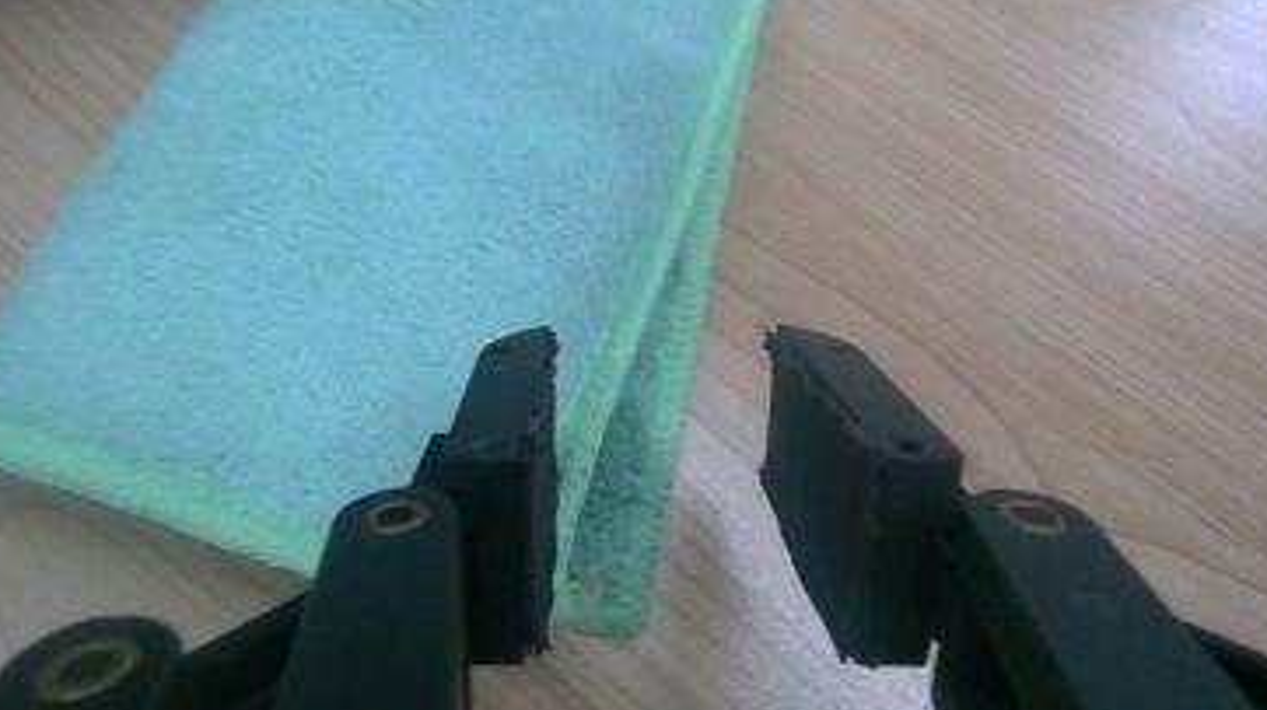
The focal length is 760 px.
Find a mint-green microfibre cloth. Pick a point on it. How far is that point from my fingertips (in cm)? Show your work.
Where the fingertips would meet: at (657, 390), depth ≈ 11.2 cm
Mint-green microfibre cloth: at (411, 173), depth ≈ 16.4 cm
Ahead = object depth − fingertip depth = 16.4 − 11.2 = 5.2 cm
Right of the fingertips ≈ -4.9 cm
Down from the fingertips ≈ -4.4 cm
Total distance = √(ahead² + right² + down²) = √(5.2² + (-4.9)² + (-4.4)²) = 8.4 cm
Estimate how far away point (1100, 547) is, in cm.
6.4
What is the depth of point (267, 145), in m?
0.166
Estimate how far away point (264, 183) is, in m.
0.162
